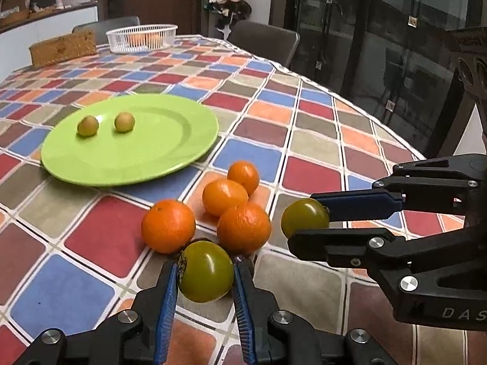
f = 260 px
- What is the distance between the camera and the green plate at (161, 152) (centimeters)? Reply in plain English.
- Measured from the camera, the green plate at (161, 152) is 28.2 cm away.
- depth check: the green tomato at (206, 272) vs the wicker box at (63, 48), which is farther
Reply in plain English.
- Between the green tomato at (206, 272) and the wicker box at (63, 48), the more distant from the lens is the wicker box.
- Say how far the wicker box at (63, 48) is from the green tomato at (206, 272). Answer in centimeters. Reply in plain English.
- Going straight from the wicker box at (63, 48) to the green tomato at (206, 272) covers 98.0 cm.
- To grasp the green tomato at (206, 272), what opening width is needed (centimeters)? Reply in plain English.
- The width of the green tomato at (206, 272) is 2.5 cm.
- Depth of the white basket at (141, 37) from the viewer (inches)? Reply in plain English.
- From the viewpoint of this photo, the white basket at (141, 37) is 26.9 in away.
